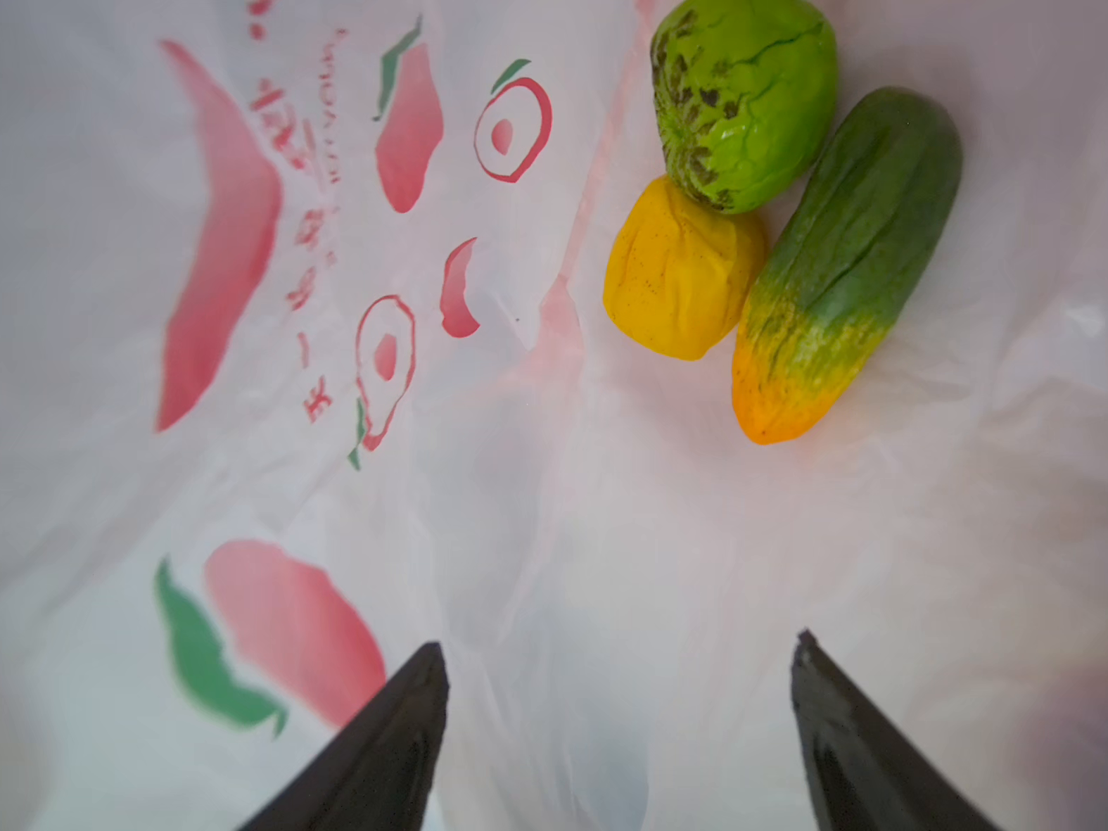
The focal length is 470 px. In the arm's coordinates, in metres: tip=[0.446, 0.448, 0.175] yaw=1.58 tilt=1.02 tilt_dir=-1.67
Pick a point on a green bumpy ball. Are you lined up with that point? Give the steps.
Green bumpy ball: pixel (743, 103)
Where the gripper would land if lowered vertically: (970, 459)
Gap right in the picture ≈ -0.068 m
Gap up in the picture ≈ 0.110 m
Picture right, in the arm's axes = (cos(yaw), sin(yaw)) = (cos(1.58), sin(1.58)) = (-0.009, 1.000)
Picture up, in the arm's axes = (-sin(yaw), cos(yaw)) = (-1.000, -0.009)
Move = gap right × picture right + gap up × picture up = -0.068 × (-0.009, 1.000) + 0.110 × (-1.000, -0.009) = (-0.109, -0.069) m
Goal = tip + move = (0.446, 0.448) + (-0.109, -0.069) = (0.337, 0.379) m
Distance to move = √((-0.109)² + (-0.069)²) = 0.129 m
Lined up (within 0.02 m)? 0.129 ≥ 0.02, so no
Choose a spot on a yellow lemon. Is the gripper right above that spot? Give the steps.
Yellow lemon: pixel (679, 269)
Where the gripper would land if lowered vertically: (970, 459)
Gap right in the picture ≈ -0.098 m
Gap up in the picture ≈ 0.057 m
Picture right, in the arm's axes = (cos(yaw), sin(yaw)) = (cos(1.58), sin(1.58)) = (-0.009, 1.000)
Picture up, in the arm's axes = (-sin(yaw), cos(yaw)) = (-1.000, -0.009)
Move = gap right × picture right + gap up × picture up = -0.098 × (-0.009, 1.000) + 0.057 × (-1.000, -0.009) = (-0.056, -0.099) m
Goal = tip + move = (0.446, 0.448) + (-0.056, -0.099) = (0.390, 0.349) m
Distance to move = √((-0.056)² + (-0.099)²) = 0.114 m
Lined up (within 0.02 m)? 0.114 ≥ 0.02, so no
